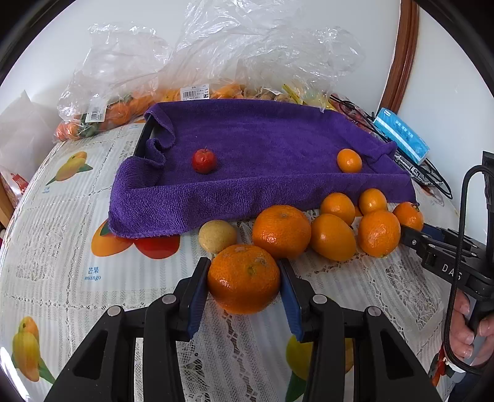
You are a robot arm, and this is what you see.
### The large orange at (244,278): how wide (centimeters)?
about 3.9 centimeters

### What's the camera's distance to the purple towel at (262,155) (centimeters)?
about 21.4 centimeters

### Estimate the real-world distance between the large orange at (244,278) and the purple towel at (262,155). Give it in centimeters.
about 16.1 centimeters

